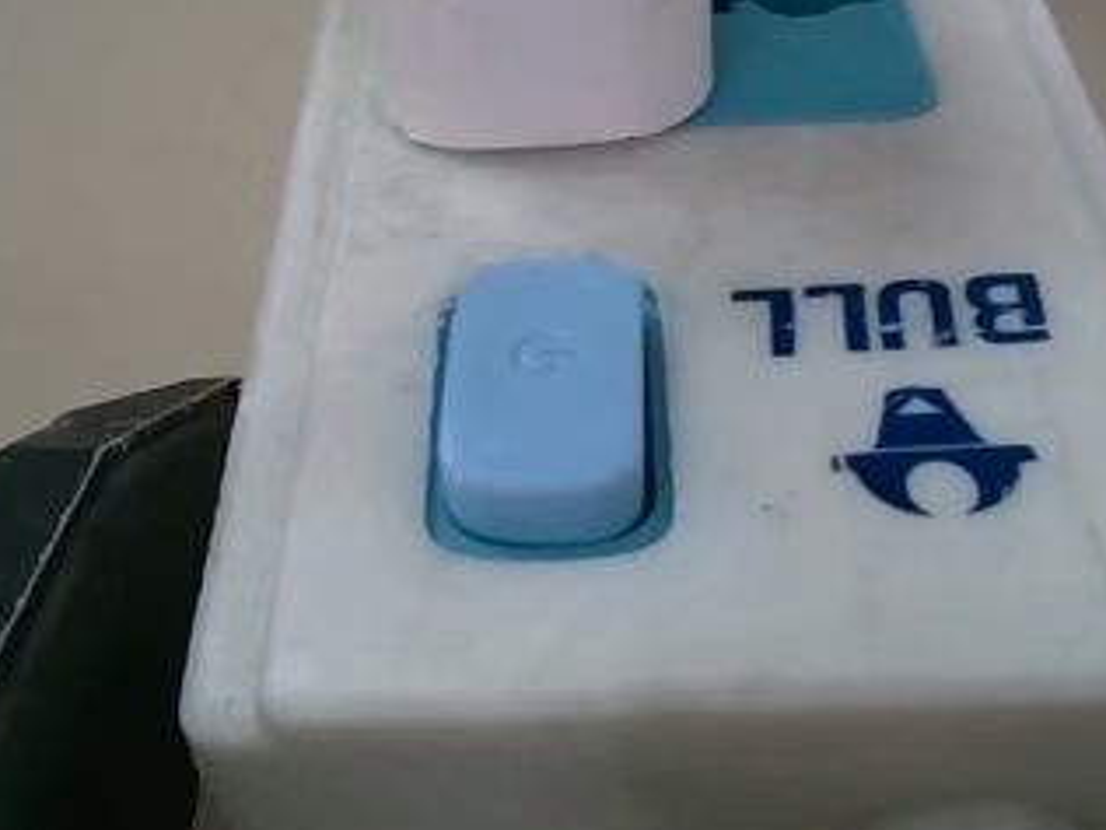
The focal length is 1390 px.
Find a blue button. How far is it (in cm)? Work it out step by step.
Position in the image: (544, 397)
Edge pixels: (442, 402), (645, 402)
Size in the image = 645 − 442 = 203 px
Physical size ≈ 1.1 cm
Depth = focal length × physical size / size in the image = 1390 × 1.1 / 203 = 7.5 cm
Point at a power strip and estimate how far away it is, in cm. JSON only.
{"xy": [971, 618], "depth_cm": 6.5}
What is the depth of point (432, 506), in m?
0.071
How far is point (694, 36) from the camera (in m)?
0.088
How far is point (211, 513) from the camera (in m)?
0.087
